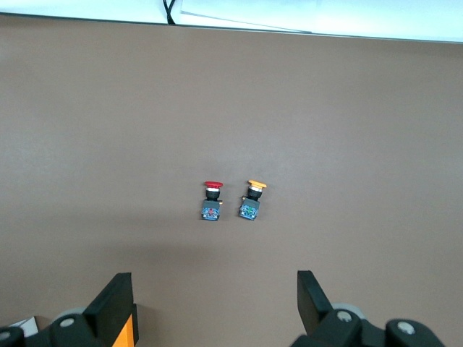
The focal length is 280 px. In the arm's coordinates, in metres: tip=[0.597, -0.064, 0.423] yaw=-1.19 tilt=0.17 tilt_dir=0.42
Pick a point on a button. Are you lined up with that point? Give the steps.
Button: pixel (211, 202)
Where the gripper would land: (227, 214)
Gap right in the picture ≈ -0.032 m
Gap up in the picture ≈ 0.028 m
Picture right, in the arm's axes = (cos(yaw), sin(yaw)) = (cos(-1.19), sin(-1.19)) = (0.372, -0.928)
Picture up, in the arm's axes = (-sin(yaw), cos(yaw)) = (0.928, 0.372)
Move = gap right × picture right + gap up × picture up = -0.032 × (0.372, -0.928) + 0.028 × (0.928, 0.372) = (0.014, 0.040) m
Goal = tip + move = (0.597, -0.064) + (0.014, 0.040) = (0.611, -0.024) m
Length of the move = √(0.014² + 0.040²) = 0.042 m
Lined up (within 0.02 m)? 0.042 ≥ 0.02, so no
